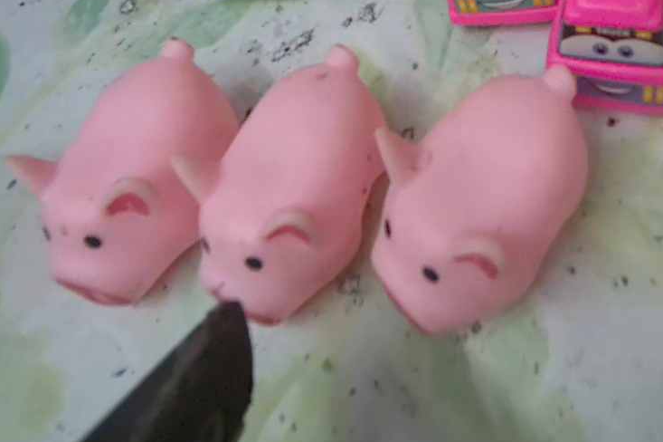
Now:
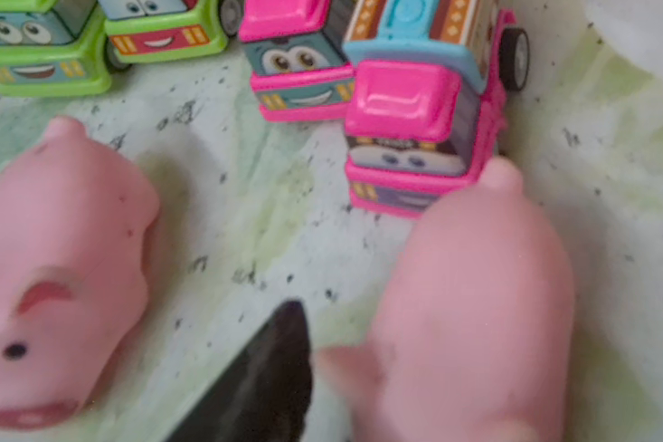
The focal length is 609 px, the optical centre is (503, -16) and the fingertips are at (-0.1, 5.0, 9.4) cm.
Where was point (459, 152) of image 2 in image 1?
out of view
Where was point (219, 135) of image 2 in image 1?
[404, 32]
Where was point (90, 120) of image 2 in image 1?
[280, 17]
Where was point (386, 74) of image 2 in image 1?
out of view
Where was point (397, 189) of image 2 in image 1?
[596, 78]
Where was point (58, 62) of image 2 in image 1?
out of view
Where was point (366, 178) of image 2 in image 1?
[570, 67]
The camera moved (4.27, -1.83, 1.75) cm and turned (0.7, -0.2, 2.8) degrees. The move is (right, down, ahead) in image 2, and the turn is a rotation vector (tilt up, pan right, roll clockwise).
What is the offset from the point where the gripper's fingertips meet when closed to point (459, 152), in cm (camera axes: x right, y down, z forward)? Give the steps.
Same point in image 1: out of view, so can't triangulate
Depth: about 10.7 cm
Right of the camera: about -0.8 cm
Down from the camera: about 2.8 cm
Offset = (right, down, depth) - fingertips = (-0.8, 2.8, 10.7) - (-0.1, 5.0, 9.4) = (-0.7, -2.2, 1.3) cm
Between the fingers? no
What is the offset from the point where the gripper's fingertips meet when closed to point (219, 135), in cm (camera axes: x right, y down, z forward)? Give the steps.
Same point in image 1: (404, 32)
Lens distortion: small
With the camera's turn undone = (404, 32) rotated by (-0.7, 0.2, -2.8) degrees = (409, 44)
Parallax in x = 409 - 219 = 190 px
Pixels from centre = 409 - 503 = -94 px
Depth = (focal length * move right - pixels from centre * move ahead) / parallax = (609 * 4.27 - (-94) * 1.75) / 190 = (2600.43 - (-164.5)) / 190 = 2764.93 / 190 = 14.6 cm
Right of the camera: about -6.8 cm
Down from the camera: about 3.3 cm
Offset = (right, down, depth) - fingertips = (-6.8, 3.3, 14.6) - (-0.1, 5.0, 9.4) = (-6.7, -1.7, 5.2) cm
Between the fingers? no
